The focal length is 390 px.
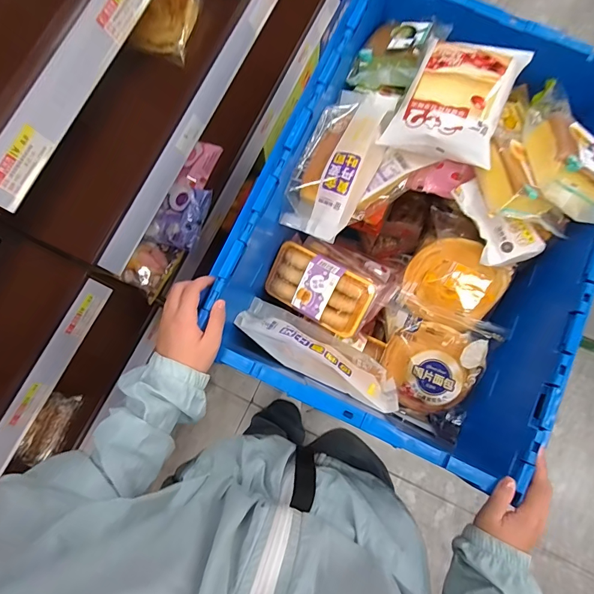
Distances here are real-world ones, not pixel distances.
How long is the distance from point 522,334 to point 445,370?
0.375 ft

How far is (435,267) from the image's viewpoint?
0.55 metres

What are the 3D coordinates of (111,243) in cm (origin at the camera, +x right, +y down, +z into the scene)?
(-27.5, -7.9, 57.0)

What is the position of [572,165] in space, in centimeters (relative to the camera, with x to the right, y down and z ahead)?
(31.0, -14.7, 43.3)

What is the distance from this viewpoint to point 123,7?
398mm

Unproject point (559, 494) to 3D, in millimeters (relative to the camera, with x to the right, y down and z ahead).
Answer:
(841, 631, 1234)

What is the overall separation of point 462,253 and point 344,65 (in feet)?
1.03

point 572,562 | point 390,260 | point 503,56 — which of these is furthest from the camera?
point 572,562

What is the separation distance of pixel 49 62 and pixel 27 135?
2.78 inches

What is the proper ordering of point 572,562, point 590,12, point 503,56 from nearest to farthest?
point 503,56
point 572,562
point 590,12

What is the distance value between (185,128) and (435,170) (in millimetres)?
391

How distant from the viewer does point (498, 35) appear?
0.54 meters

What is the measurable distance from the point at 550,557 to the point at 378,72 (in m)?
1.47

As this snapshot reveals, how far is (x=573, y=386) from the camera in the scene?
1296mm

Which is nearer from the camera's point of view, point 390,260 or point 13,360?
point 13,360

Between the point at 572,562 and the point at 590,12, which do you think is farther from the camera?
the point at 590,12

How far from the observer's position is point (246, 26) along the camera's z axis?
2.133 ft

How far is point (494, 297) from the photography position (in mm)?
541

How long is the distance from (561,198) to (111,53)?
52.8 centimetres

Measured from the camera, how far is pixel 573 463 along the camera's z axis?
1240 mm

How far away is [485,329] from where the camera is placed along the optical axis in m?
0.54

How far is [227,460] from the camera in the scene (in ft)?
1.45
